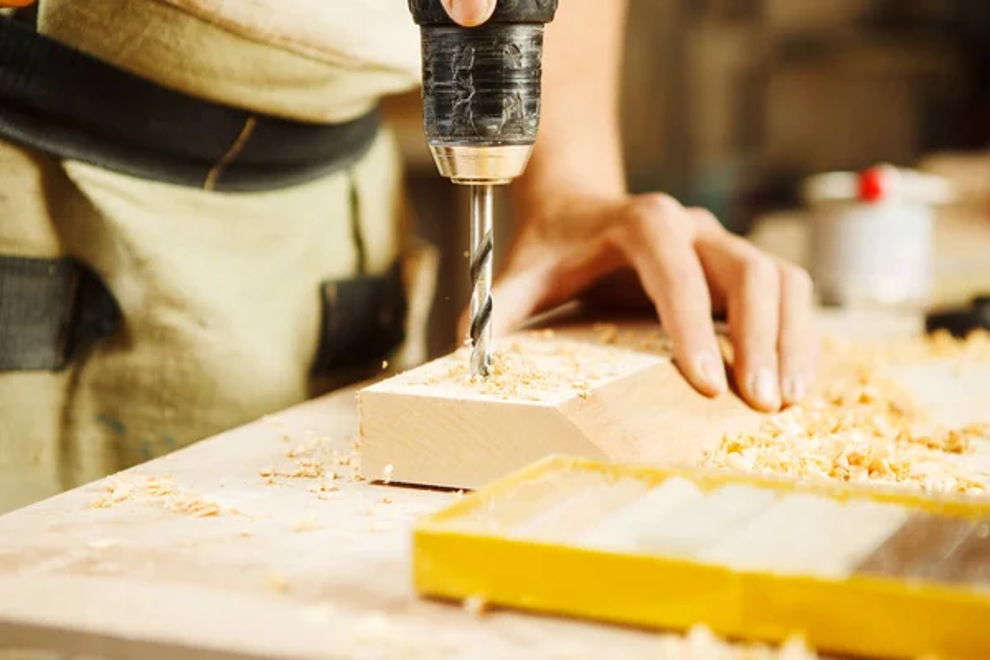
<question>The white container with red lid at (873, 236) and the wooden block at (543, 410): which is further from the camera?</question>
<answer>The white container with red lid sits farther back.</answer>
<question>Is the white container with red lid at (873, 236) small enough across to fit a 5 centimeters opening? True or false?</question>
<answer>false</answer>
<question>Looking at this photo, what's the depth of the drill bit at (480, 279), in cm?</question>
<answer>Maybe 76.9 centimeters.</answer>
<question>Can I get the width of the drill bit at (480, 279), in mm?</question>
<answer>Around 8 millimeters across.</answer>
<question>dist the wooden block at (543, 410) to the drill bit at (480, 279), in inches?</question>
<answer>Approximately 2.7 inches.</answer>
